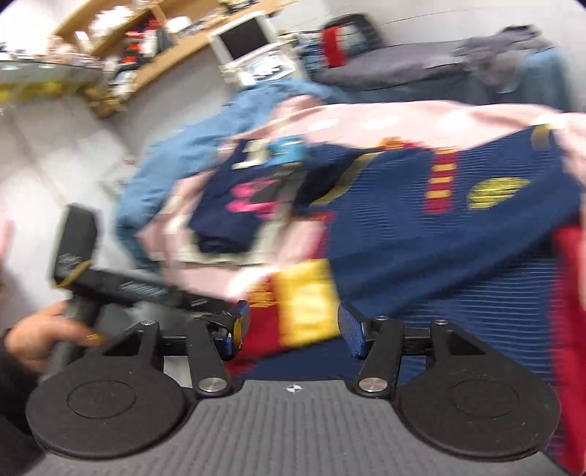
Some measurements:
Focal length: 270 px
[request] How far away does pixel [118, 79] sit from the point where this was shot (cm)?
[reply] 115.5
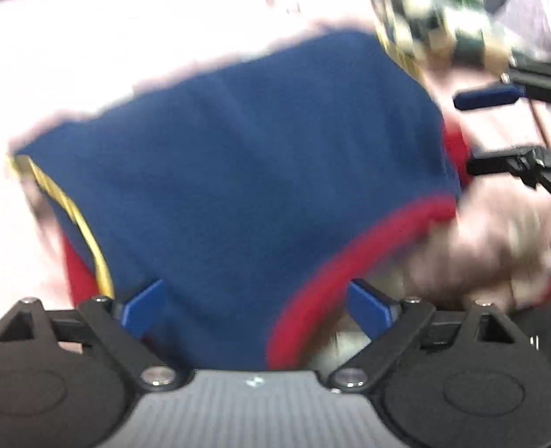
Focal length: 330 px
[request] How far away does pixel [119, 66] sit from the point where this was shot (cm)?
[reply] 34.2
